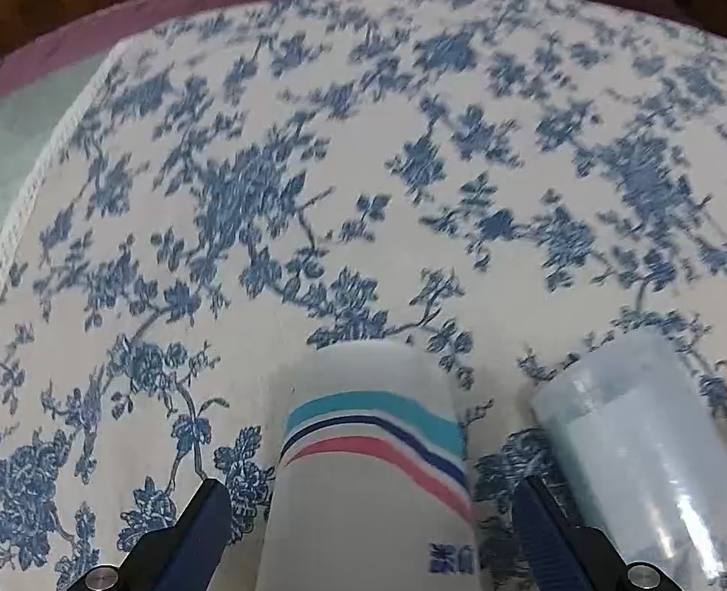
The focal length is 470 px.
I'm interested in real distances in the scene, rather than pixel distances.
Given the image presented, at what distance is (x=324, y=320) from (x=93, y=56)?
46.4 cm

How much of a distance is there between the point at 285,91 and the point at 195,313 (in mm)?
179

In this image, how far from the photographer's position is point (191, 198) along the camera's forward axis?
251 millimetres

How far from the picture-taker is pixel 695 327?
0.603 feet

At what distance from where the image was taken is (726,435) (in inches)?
6.08

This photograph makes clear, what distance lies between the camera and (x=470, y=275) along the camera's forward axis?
206 millimetres

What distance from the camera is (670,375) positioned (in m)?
0.126

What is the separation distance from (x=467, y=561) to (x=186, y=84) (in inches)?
14.51

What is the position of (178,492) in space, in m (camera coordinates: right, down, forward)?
(-0.076, 0.077, 0.164)

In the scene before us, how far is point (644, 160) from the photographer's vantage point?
9.67 inches

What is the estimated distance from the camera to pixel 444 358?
0.187 m

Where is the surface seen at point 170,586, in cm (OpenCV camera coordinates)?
(-3.6, 5.2, 6.7)

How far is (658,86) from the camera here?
29.6 cm

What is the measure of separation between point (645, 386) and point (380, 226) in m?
0.142

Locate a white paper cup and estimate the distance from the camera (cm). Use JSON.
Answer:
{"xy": [370, 500], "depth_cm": 10.5}

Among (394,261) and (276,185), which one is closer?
(394,261)

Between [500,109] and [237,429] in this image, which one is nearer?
[237,429]

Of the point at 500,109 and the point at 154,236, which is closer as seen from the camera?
the point at 154,236
